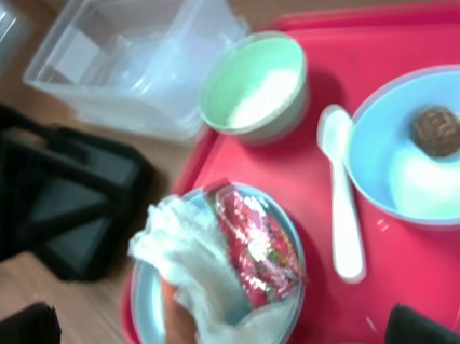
If the hand keeps moving straight where it points, how far until the fingertips are level with the blue plate seen at (148, 306) (cm)? Roughly is fine. Tell me briefly.
Looks like 21 cm.
Sideways adjustment for the light blue bowl seen at (452, 190) (cm)? Roughly is fine. Tell me briefly.
Approximately 17 cm right.
am i left of the pale green bowl seen at (253, 100)
(yes/no)
yes
Say whether the arm needs to shift left or right to align with the blue plate seen at (148, 306). Tell me briefly.
Hmm, left.
